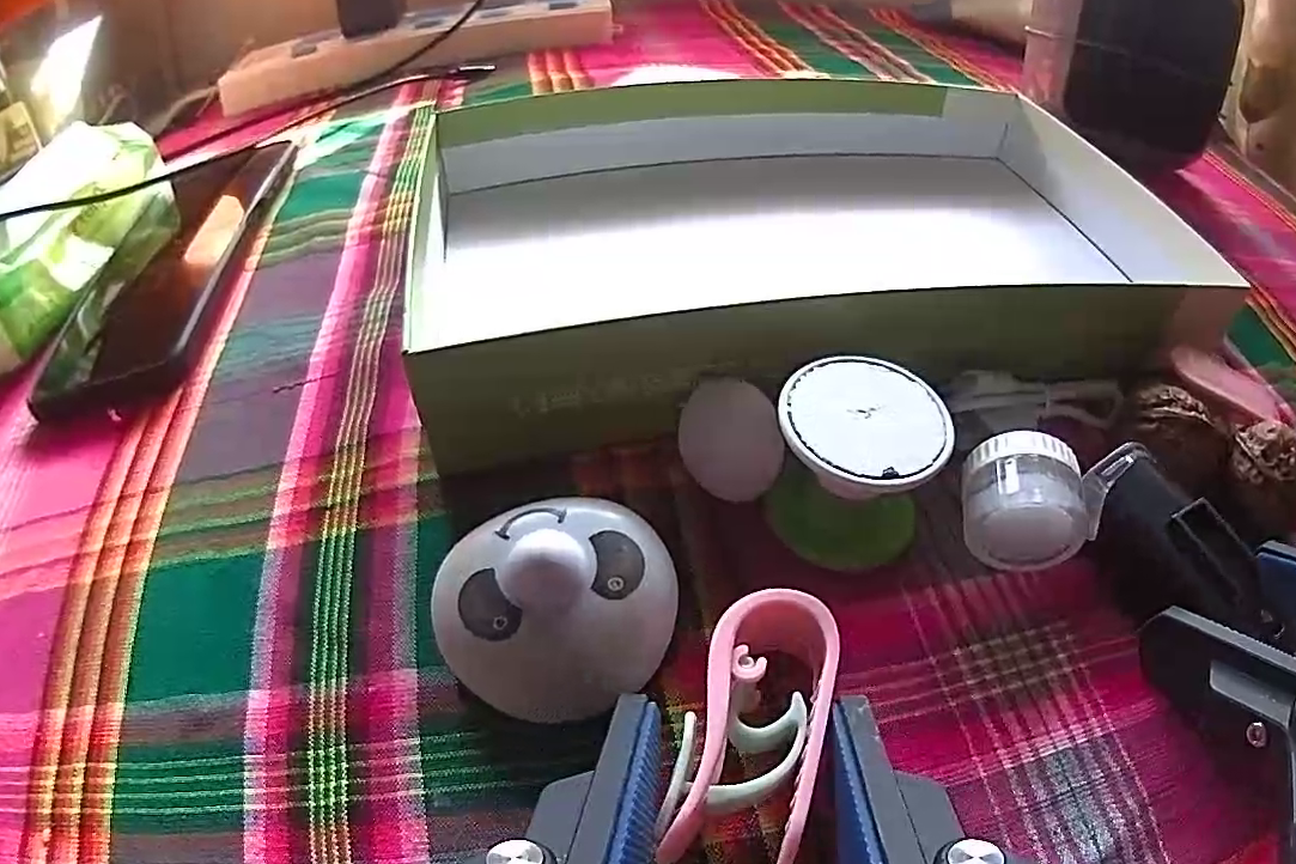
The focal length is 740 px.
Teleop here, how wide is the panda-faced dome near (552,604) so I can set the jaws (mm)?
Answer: About 45mm.
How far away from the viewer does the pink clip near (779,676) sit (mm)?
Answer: About 131mm.
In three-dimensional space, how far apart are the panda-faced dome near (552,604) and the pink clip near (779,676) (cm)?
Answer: About 4cm.
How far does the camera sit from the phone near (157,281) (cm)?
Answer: About 20cm.
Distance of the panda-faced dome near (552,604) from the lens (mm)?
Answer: About 121mm.
